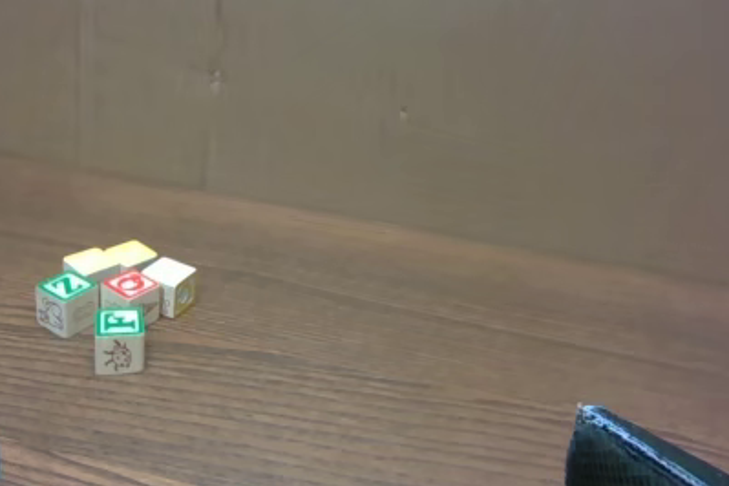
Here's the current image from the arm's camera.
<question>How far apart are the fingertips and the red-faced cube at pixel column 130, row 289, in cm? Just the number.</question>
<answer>33.1</answer>
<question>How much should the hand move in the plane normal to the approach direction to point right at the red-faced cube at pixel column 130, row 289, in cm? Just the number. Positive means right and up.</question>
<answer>(-10.4, -14.2)</answer>
